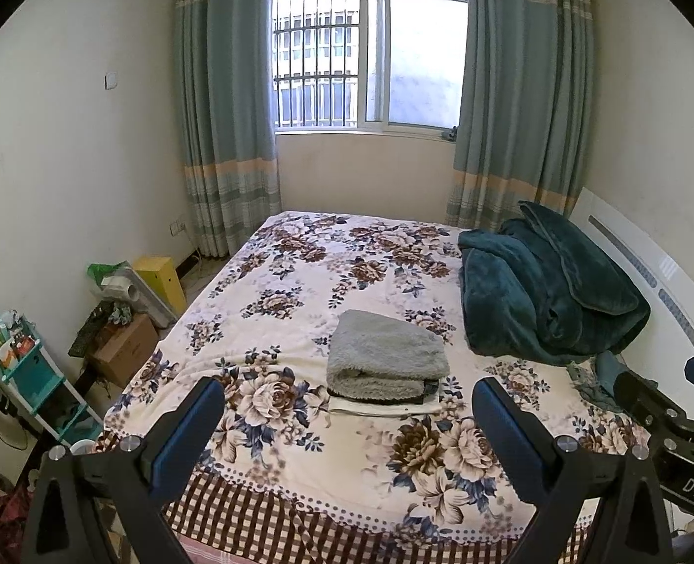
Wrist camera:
1. How much distance separates the camera from the floral bed @ (295, 272) in cm?
That's 131 cm.
2. How much distance separates the camera from the yellow bin @ (162, 277) in cm?
That's 159 cm.
3. How much distance separates the camera from the surface at (311, 442) in cm?
That's 67 cm.
4. How much distance separates the camera from the surface at (408, 453) in cm?
That's 66 cm.
